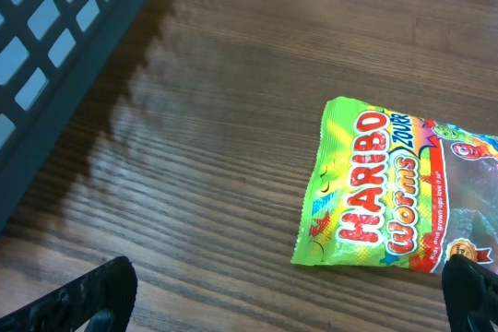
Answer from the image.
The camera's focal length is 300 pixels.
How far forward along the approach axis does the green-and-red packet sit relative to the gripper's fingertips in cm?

8.9

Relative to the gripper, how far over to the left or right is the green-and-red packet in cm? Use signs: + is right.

+8.6

